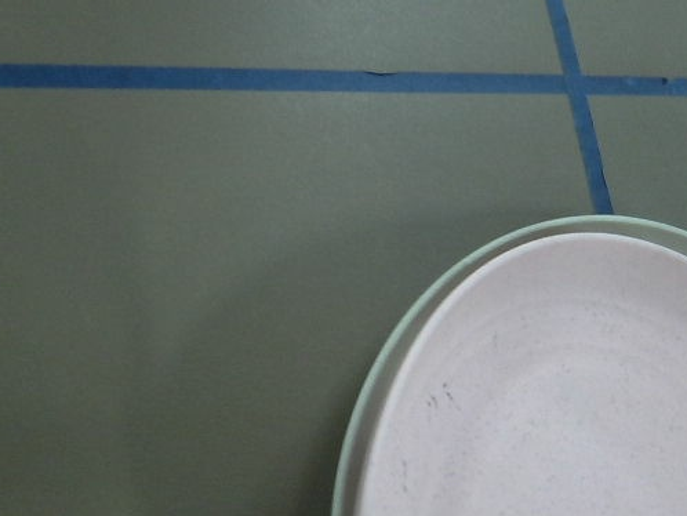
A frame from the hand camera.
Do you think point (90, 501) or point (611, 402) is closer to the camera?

point (90, 501)

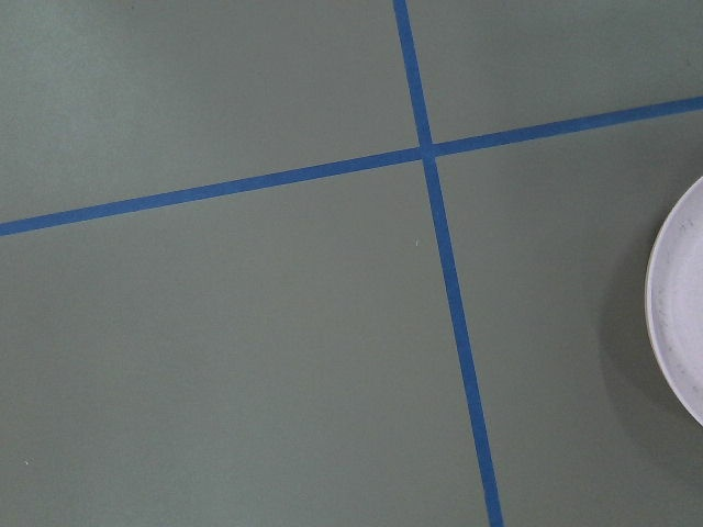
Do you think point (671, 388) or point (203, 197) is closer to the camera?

point (671, 388)

